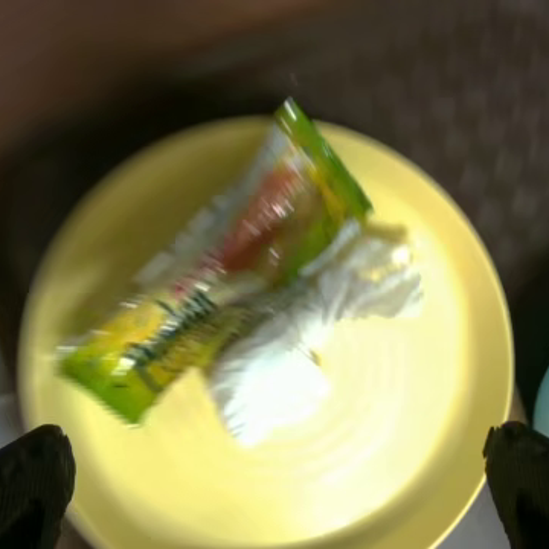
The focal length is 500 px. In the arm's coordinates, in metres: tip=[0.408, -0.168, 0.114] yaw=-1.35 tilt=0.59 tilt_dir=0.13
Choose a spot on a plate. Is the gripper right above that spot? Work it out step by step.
Plate: pixel (362, 479)
Spot straight below the gripper: (258, 397)
Gap right in the picture ≈ 0.044 m
Gap up in the picture ≈ -0.037 m
Picture right, in the arm's axes = (cos(yaw), sin(yaw)) = (cos(-1.35), sin(-1.35)) = (0.219, -0.976)
Picture up, in the arm's axes = (-sin(yaw), cos(yaw)) = (0.976, 0.219)
Move = gap right × picture right + gap up × picture up = 0.044 × (0.219, -0.976) + (-0.037) × (0.976, 0.219) = (-0.026, -0.051) m
Target = tip + move = (0.408, -0.168) + (-0.026, -0.051) = (0.382, -0.219) m
Distance to move = √((-0.026)² + (-0.051)²) = 0.057 m
Lined up (within 0.02 m)? 0.057 ≥ 0.02, so no
